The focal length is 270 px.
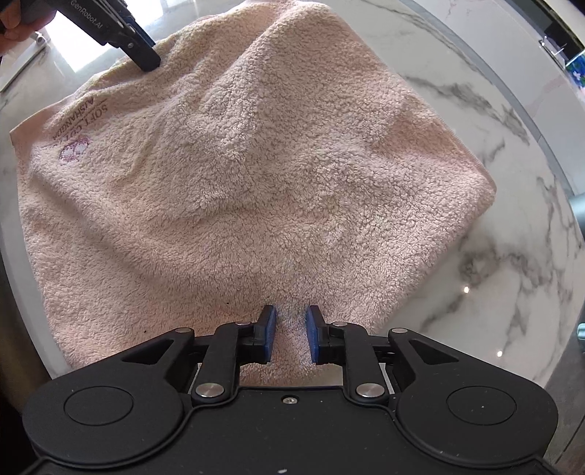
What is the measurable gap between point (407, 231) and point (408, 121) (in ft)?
0.20

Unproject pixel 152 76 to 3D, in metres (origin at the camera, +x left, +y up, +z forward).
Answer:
(0.089, 0.108, 0.134)

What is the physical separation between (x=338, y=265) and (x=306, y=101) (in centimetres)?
8.8

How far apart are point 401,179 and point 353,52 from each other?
0.262 feet

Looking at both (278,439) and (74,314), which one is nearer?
(278,439)

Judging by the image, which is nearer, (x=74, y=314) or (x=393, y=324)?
(x=74, y=314)

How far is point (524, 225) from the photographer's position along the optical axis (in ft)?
0.60

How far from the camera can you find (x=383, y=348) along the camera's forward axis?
8.0 centimetres

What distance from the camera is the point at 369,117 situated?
13.3 cm

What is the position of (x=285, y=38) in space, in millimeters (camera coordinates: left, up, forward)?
(3, 115, 120)

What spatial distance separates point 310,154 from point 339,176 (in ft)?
0.06

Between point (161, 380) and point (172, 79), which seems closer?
point (161, 380)

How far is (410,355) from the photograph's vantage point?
0.07m

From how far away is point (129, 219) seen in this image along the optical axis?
12.5 centimetres

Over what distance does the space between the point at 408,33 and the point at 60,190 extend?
33.8 cm

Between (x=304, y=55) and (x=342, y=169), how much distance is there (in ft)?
0.23

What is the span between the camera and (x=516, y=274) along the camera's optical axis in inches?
6.92

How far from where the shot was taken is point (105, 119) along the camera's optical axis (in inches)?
5.28

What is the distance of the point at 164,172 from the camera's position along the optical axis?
0.13 metres

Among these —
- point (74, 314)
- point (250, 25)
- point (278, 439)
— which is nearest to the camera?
point (278, 439)

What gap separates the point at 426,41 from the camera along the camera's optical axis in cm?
20.7

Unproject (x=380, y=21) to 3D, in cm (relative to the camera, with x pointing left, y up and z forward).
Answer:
(-9.4, 23.6, 20.4)

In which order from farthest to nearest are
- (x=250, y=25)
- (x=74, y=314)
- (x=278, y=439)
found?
(x=250, y=25)
(x=74, y=314)
(x=278, y=439)
